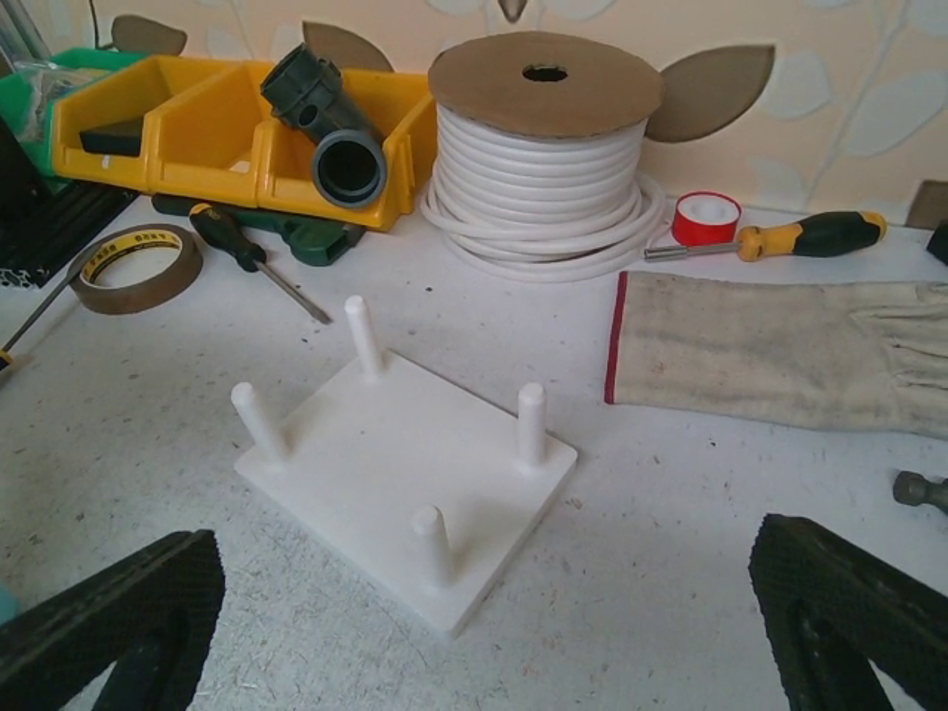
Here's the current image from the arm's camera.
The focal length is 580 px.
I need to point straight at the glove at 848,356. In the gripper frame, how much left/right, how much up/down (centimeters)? Move 22.5cm to the right and 8.5cm down.
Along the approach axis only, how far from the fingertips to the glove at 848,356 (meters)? The glove at 848,356 is 0.243m ahead.
